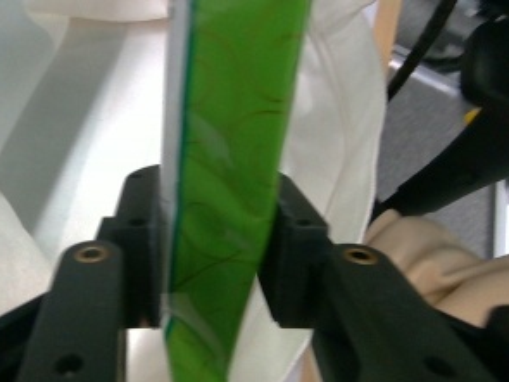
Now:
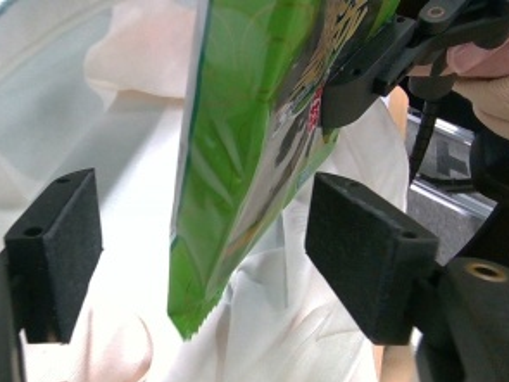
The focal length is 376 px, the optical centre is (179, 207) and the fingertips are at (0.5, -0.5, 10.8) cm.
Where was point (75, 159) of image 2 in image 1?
[32, 111]
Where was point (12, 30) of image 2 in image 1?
out of view
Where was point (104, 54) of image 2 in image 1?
out of view
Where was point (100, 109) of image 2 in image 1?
[51, 47]
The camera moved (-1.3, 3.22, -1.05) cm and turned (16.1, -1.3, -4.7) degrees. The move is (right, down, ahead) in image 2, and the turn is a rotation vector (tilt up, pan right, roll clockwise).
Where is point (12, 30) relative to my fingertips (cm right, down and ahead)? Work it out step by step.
Same point in image 1: out of view, so can't triangulate
Estimated depth ≈ 13.7 cm
Right of the camera = (x − centre x) × depth / focal length = (12 − 179) × 13.7 / 376 = -6.1 cm
Down from the camera = (y − centre y) × depth / focal length = (30 − 207) × 13.7 / 376 = -6.4 cm
From the fingertips = (right, down, depth) − fingertips = (-6.1, -6.4, 13.7) − (0.5, -0.5, 10.8) = (-6.6, -5.9, 2.9) cm
Between the fingers? no
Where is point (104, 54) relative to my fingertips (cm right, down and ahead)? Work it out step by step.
Same point in image 1: out of view, so can't triangulate
Estimated depth ≈ 25.1 cm
Right of the camera = (x − centre x) × depth / focal length = (104 − 179) × 25.1 / 376 = -5.0 cm
Down from the camera = (y − centre y) × depth / focal length = (54 − 207) × 25.1 / 376 = -10.2 cm
From the fingertips = (right, down, depth) − fingertips = (-5.0, -10.2, 25.1) − (0.5, -0.5, 10.8) = (-5.5, -9.7, 14.3) cm
Between the fingers? no
